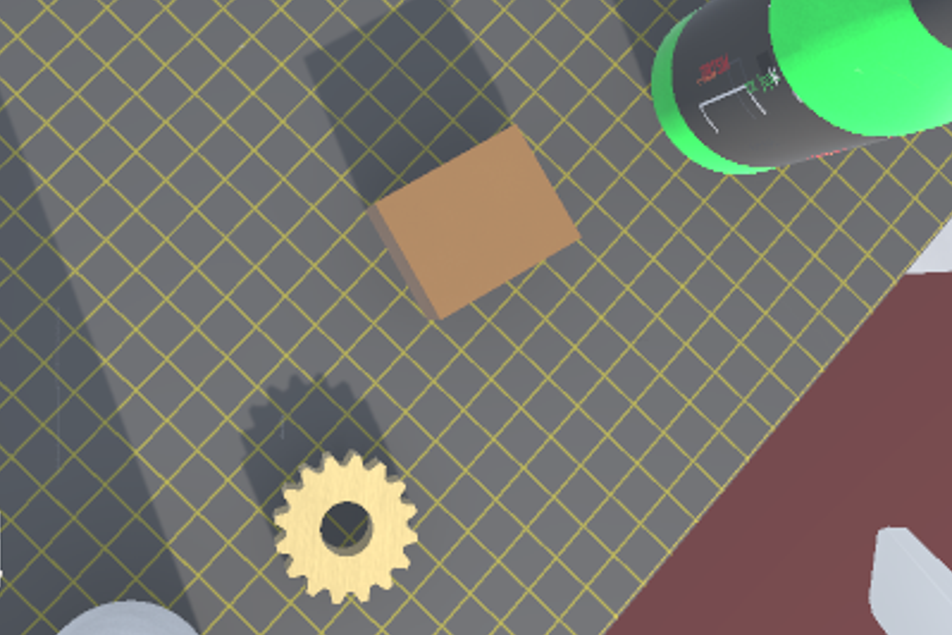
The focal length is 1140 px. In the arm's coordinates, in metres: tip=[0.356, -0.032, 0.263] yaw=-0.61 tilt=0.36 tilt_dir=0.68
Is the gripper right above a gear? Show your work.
Gear: at (359, 557)
Spot straight below the gripper: (311, 405)
Gap right in the image ≈ 0.012 m
Gap up in the image ≈ -0.037 m
Image right, in the arm's axes = (cos(yaw), sin(yaw)) = (cos(-0.61), sin(-0.61)) = (0.820, -0.573)
Image up, in the arm's axes = (-sin(yaw), cos(yaw)) = (0.573, 0.820)
Move = gap right · image right + gap up · image up = 0.012 · (0.820, -0.573) + (-0.037) · (0.573, 0.820) = (-0.011, -0.037) m
Goal = tip + move = (0.356, -0.032) + (-0.011, -0.037) = (0.345, -0.069) m
Distance to move = √((-0.011)² + (-0.037)²) = 0.039 m
Lined up (within 0.02 m)? 0.039 ≥ 0.02, so no
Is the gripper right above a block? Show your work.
Block: at (473, 223)
Spot straight below the gripper: (311, 405)
Gap right in the image ≈ 0.039 m
Gap up in the image ≈ 0.048 m
Image right, in the arm's axes = (cos(yaw), sin(yaw)) = (cos(-0.61), sin(-0.61)) = (0.820, -0.573)
Image up, in the arm's axes = (-sin(yaw), cos(yaw)) = (0.573, 0.820)
Move = gap right · image right + gap up · image up = 0.039 · (0.820, -0.573) + 0.048 · (0.573, 0.820) = (0.059, 0.017) m
Goal = tip + move = (0.356, -0.032) + (0.059, 0.017) = (0.415, -0.015) m
Distance to move = √(0.059² + 0.017²) = 0.061 m
Lined up (within 0.02 m)? 0.061 ≥ 0.02, so no
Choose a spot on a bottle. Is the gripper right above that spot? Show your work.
Bottle: at (874, 27)
Spot straight below the gripper: (311, 405)
Gap right in the image ≈ 0.102 m
Gap up in the image ≈ 0.083 m
Image right, in the arm's axes = (cos(yaw), sin(yaw)) = (cos(-0.61), sin(-0.61)) = (0.820, -0.573)
Image up, in the arm's axes = (-sin(yaw), cos(yaw)) = (0.573, 0.820)
Move = gap right · image right + gap up · image up = 0.102 · (0.820, -0.573) + 0.083 · (0.573, 0.820) = (0.131, 0.010) m
Goal = tip + move = (0.356, -0.032) + (0.131, 0.010) = (0.487, -0.022) m
Distance to move = √(0.131² + 0.010²) = 0.131 m
Lined up (within 0.02 m)? 0.131 ≥ 0.02, so no
